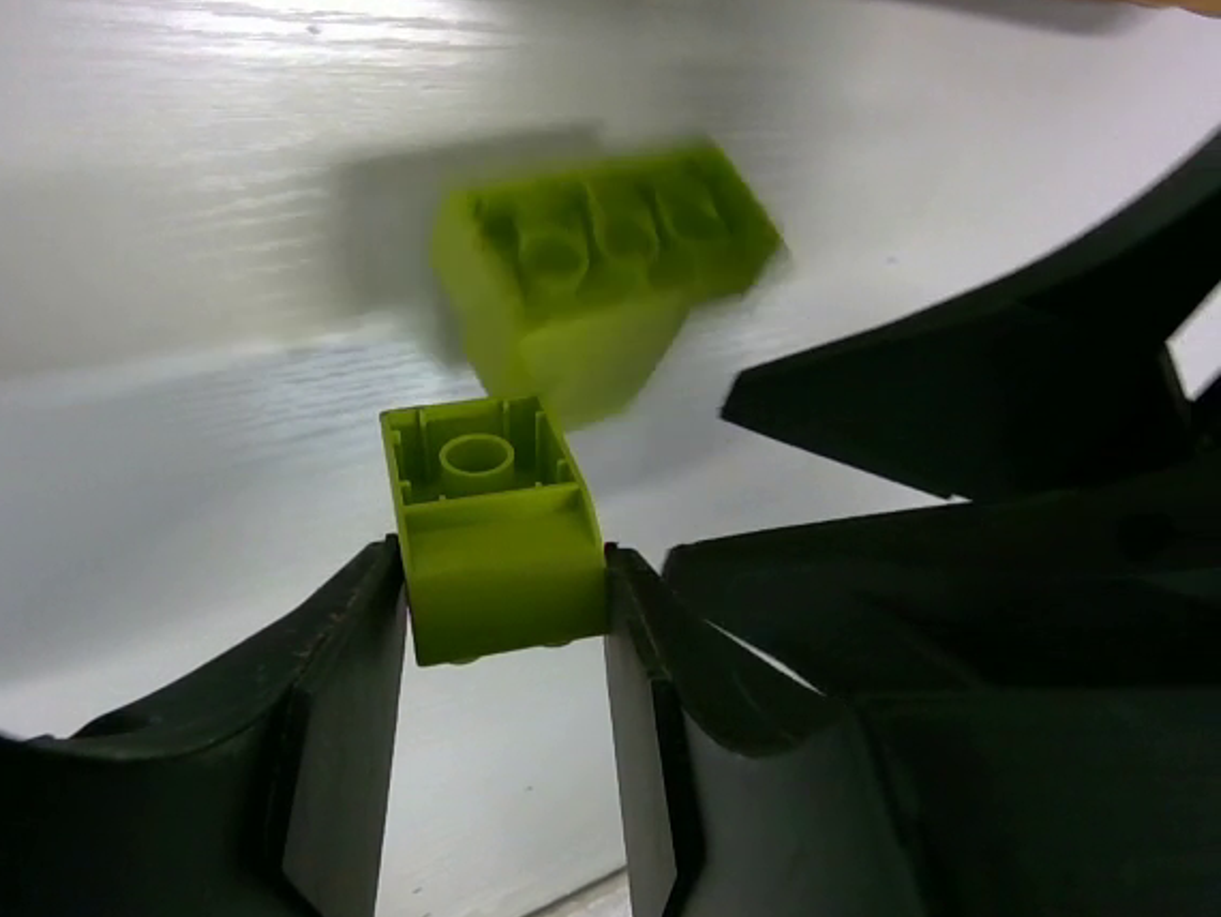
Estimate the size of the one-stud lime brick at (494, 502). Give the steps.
True span ~ 4.6 cm
Opposite edges: (479, 401), (516, 647)
Span in pixels = sqrt((516 - 479)**2 + (647 - 401)**2) = 249 px
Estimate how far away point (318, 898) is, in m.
0.084
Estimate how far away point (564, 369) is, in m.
0.171
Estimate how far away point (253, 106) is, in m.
0.159
